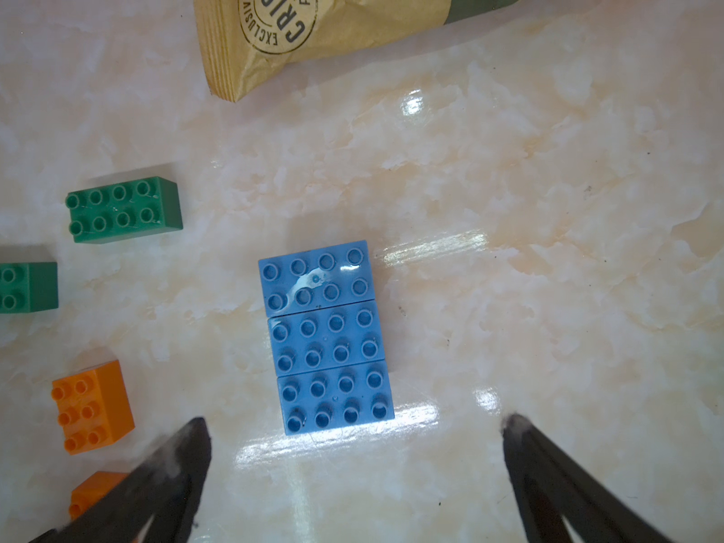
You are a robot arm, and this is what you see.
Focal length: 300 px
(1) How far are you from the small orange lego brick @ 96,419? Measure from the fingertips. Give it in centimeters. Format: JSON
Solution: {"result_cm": 20.5}
